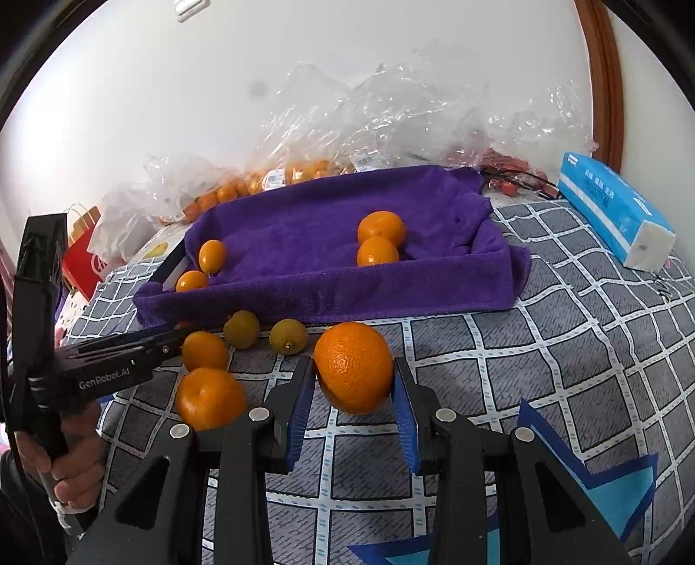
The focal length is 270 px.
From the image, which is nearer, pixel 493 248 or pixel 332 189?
pixel 493 248

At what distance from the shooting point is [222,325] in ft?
0.649

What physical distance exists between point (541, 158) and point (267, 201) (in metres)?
0.419

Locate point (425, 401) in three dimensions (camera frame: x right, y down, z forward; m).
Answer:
(0.024, 0.035, 0.083)

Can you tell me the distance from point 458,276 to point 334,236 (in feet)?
0.468

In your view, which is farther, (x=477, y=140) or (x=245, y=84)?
(x=245, y=84)

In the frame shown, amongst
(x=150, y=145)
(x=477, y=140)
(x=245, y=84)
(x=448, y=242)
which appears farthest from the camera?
(x=150, y=145)

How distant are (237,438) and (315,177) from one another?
15.62 inches

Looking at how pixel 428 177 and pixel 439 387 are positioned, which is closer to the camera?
pixel 439 387

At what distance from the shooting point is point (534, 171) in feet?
0.943

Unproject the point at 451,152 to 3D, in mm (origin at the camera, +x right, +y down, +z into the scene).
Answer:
(131, -193, 304)

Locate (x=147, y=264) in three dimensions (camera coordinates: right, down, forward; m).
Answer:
(-0.333, -0.051, 0.339)

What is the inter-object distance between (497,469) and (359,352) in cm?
6.7

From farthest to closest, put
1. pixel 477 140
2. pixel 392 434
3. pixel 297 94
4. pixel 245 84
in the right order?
pixel 245 84 > pixel 297 94 > pixel 477 140 > pixel 392 434

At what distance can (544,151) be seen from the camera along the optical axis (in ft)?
0.965

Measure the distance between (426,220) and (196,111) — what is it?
1.764 feet

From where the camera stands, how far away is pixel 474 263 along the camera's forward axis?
0.501 ft

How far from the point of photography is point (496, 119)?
33.9cm

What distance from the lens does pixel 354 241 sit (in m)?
0.249

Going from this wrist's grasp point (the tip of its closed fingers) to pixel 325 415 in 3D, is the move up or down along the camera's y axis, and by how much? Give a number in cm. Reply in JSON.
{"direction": "down", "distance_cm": 2.6}

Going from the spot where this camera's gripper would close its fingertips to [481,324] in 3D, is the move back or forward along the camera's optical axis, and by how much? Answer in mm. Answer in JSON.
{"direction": "forward", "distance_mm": 26}

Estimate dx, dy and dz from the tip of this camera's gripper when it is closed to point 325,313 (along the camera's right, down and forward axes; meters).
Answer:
(-0.019, -0.025, 0.050)

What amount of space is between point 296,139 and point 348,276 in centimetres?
34.2

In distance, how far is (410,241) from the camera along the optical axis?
228 mm

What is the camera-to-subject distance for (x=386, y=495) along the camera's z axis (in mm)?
94

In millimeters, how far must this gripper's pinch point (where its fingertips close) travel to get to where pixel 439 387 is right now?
46

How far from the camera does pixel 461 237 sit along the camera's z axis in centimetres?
20.4
